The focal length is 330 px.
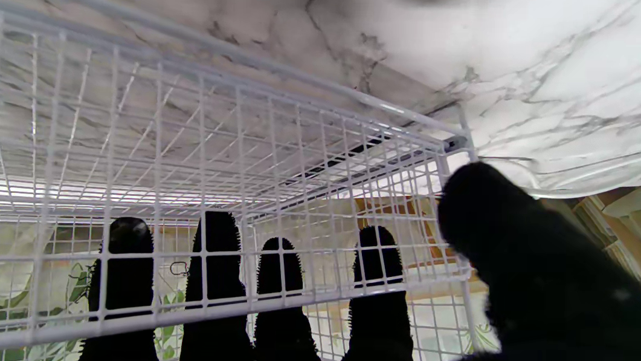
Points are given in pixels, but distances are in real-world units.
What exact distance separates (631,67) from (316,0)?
193 mm

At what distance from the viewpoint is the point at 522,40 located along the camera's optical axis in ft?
0.53

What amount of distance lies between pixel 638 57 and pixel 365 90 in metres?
0.15

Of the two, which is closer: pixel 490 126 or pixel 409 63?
pixel 409 63

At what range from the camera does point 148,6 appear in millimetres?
111

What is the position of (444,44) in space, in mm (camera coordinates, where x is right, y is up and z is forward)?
(56, 62, 157)

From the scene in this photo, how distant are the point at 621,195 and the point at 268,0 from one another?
53.68 inches

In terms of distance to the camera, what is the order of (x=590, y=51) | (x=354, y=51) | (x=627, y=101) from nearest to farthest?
(x=354, y=51)
(x=590, y=51)
(x=627, y=101)

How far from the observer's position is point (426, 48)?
158 mm

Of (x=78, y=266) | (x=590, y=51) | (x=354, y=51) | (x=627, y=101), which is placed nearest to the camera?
(x=354, y=51)

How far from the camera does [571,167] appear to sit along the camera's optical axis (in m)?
0.42

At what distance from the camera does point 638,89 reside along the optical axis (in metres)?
0.23

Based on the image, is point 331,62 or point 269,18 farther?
point 331,62

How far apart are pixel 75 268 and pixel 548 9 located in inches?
27.21

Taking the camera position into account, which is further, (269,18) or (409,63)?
(409,63)

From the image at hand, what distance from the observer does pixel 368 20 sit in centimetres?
13.5

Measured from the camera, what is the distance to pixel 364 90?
187mm

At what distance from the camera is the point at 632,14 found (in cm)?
15.5

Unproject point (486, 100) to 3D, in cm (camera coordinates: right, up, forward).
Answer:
(10.3, 5.1, 21.9)

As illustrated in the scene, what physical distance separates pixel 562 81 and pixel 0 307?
2.512 feet

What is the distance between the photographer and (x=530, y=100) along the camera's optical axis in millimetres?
226

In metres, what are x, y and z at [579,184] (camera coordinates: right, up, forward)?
(0.383, -0.006, 0.528)

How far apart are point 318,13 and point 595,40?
0.14m
